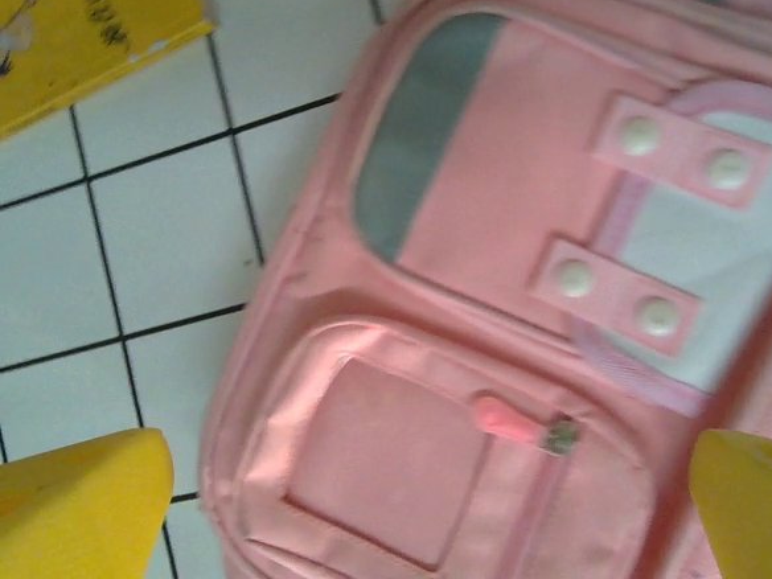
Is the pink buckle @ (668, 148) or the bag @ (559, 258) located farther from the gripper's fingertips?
The pink buckle
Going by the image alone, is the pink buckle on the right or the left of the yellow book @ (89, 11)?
Right
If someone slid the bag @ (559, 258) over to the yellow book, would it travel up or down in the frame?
Up
